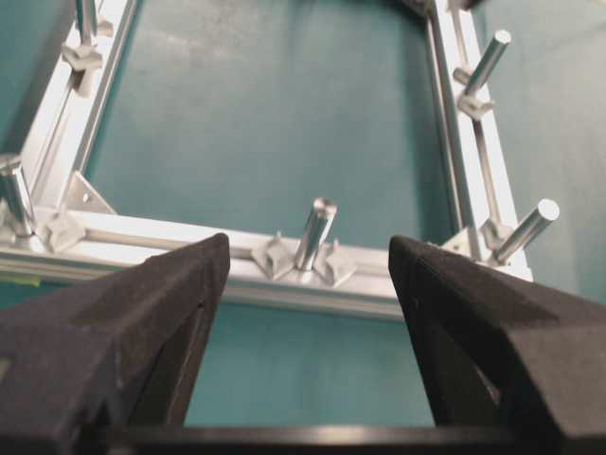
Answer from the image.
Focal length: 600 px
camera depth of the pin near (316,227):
11.7 inches
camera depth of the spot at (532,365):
2.9 inches
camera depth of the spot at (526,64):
20.8 inches
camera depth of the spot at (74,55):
15.1 inches
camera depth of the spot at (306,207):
15.4 inches
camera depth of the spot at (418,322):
5.3 inches
